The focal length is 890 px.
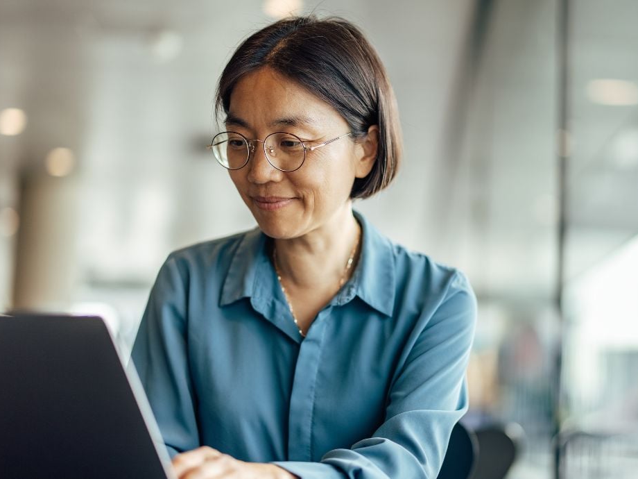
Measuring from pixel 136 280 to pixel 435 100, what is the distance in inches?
558

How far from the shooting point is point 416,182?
396 inches

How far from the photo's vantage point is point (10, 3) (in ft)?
18.3

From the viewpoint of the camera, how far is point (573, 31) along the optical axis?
3.08 metres

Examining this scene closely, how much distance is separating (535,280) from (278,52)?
3030mm

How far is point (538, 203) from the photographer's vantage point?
13.2 ft

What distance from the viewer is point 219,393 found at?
1.28 meters

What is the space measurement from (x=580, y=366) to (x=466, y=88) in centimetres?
392

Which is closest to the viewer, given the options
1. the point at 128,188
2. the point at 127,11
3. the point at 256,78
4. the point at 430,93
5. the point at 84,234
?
the point at 256,78

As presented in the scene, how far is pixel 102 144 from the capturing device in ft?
30.3

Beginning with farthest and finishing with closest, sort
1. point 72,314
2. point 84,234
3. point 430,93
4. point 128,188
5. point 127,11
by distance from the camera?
point 84,234 > point 128,188 > point 430,93 > point 127,11 > point 72,314

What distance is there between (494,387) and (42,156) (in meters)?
5.99

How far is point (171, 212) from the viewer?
41.3ft

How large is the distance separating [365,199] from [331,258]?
18 cm

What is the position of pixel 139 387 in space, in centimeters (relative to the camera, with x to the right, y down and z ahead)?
(-15, 12, 75)

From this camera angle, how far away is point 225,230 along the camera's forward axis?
1404 centimetres

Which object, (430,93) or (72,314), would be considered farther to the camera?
(430,93)

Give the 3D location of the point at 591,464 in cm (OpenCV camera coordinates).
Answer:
(86, 71, 276)

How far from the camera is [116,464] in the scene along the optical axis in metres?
0.78

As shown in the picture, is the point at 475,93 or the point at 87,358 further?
the point at 475,93

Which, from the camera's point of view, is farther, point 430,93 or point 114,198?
point 114,198

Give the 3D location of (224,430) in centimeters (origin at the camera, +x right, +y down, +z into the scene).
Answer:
(-13, 27, 128)

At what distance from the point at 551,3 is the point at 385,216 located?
8425 mm
